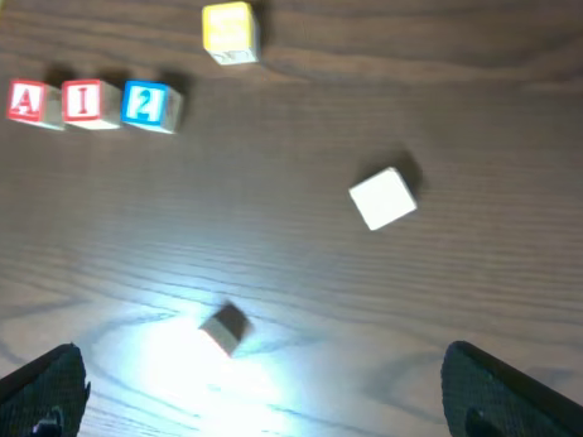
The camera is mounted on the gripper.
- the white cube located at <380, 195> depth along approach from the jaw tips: 17 centimeters.
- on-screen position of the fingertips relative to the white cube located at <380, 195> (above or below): Below.
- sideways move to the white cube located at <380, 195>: Right: 8 centimeters.
